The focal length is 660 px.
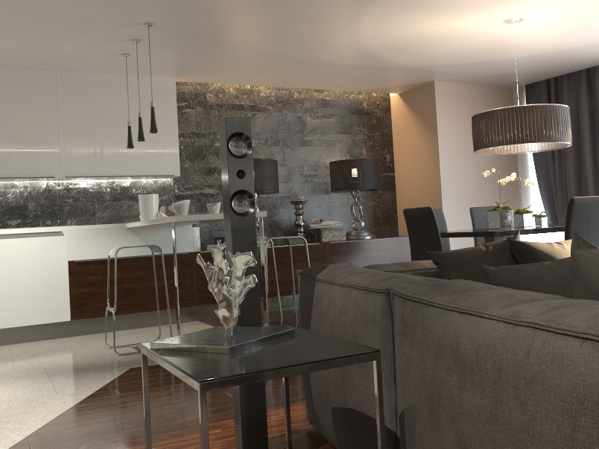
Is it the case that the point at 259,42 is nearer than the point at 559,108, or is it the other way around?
the point at 559,108

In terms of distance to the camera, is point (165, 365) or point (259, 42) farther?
point (259, 42)

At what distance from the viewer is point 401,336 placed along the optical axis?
178cm

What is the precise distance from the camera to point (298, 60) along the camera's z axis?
6.40 meters

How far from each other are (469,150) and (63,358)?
5044mm

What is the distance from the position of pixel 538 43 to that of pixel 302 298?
450 cm

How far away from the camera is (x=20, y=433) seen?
10.4 ft

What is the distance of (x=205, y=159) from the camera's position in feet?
24.3

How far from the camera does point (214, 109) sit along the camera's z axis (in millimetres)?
7445

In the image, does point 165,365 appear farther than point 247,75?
No

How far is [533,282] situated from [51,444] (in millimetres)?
2234

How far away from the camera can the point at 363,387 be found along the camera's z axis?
204 cm

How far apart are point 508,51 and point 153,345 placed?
18.1 feet

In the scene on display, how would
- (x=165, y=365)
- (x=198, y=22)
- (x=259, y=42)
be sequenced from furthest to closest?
(x=259, y=42) > (x=198, y=22) > (x=165, y=365)

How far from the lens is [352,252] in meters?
7.33

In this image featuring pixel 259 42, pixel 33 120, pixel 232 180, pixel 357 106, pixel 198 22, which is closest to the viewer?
pixel 232 180

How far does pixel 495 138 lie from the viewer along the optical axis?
5063 mm

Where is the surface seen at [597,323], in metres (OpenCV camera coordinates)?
(0.51, 0.17, 1.10)

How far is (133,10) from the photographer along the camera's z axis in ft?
15.7

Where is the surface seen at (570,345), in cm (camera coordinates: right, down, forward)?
(47, 21, 111)

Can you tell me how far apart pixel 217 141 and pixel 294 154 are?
3.11 ft

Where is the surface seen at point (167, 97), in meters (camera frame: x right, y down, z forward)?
(-1.36, -1.32, 6.87)

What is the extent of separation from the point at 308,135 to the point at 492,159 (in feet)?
7.57
